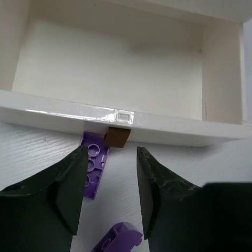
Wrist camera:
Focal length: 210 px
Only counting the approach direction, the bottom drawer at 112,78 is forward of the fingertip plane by 127mm.
